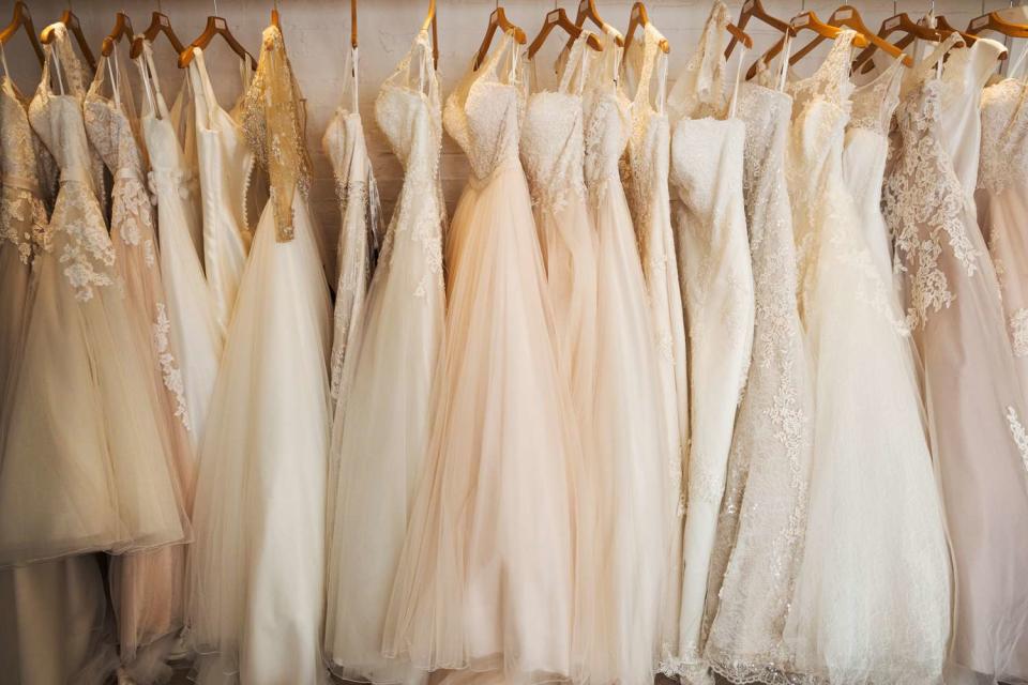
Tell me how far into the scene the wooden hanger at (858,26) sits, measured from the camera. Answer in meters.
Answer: 1.868 m
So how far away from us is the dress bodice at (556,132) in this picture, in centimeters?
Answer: 172.6 cm
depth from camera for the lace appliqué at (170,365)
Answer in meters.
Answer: 1.749 m
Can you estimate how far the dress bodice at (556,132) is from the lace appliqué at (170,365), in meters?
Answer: 1.074 m
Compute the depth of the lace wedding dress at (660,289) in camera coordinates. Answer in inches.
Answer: 68.5 in
